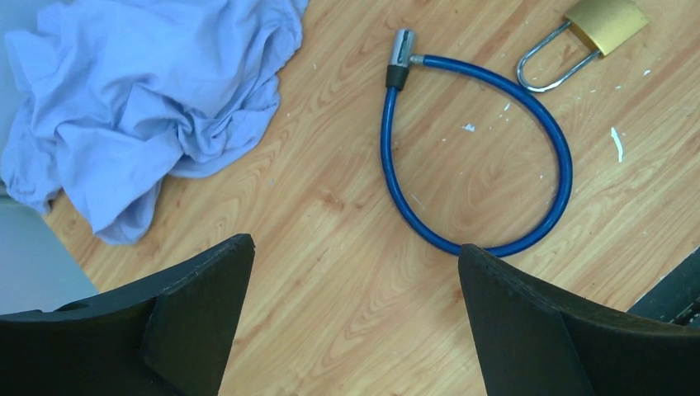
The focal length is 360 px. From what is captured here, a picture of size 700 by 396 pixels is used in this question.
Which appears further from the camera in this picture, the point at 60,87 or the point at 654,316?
the point at 60,87

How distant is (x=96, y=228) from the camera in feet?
1.292

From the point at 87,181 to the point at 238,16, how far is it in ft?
0.818

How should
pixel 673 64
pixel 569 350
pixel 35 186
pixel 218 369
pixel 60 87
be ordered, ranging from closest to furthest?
pixel 569 350 → pixel 218 369 → pixel 673 64 → pixel 60 87 → pixel 35 186

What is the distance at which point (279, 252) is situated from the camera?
0.423 metres

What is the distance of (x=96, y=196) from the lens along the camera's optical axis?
1.282 feet

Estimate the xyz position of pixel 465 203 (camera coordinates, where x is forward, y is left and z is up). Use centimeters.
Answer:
(37.1, -11.3, -0.2)

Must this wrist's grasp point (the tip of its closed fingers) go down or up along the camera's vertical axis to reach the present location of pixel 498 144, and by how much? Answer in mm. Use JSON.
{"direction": "up", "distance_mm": 77}

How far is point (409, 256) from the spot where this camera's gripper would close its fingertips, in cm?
24.5

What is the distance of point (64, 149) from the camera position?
396mm

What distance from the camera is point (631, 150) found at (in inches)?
13.12

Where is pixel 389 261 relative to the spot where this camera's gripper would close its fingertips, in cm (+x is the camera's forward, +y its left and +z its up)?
(24.0, -3.7, -4.6)

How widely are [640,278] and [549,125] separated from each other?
0.165 m

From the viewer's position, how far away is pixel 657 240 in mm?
325

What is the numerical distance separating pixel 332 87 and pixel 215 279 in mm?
340

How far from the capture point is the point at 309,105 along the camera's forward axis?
1.377ft

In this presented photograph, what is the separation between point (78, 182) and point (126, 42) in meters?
0.171

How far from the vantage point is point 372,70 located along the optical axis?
1.318ft

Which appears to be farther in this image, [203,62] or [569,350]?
[203,62]

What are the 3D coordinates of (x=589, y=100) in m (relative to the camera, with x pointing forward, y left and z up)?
(0.344, -0.228, 0.099)

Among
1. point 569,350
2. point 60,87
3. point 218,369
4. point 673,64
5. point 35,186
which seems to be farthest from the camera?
point 35,186

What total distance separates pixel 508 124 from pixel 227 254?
0.327 metres

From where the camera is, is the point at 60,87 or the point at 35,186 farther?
the point at 35,186

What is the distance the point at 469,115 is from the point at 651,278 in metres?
0.229

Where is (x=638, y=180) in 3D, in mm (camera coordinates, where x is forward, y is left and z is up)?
(331, -265, 20)

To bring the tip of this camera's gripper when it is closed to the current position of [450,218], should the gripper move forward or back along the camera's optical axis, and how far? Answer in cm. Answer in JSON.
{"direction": "forward", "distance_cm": 22.5}

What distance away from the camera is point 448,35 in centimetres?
38.1
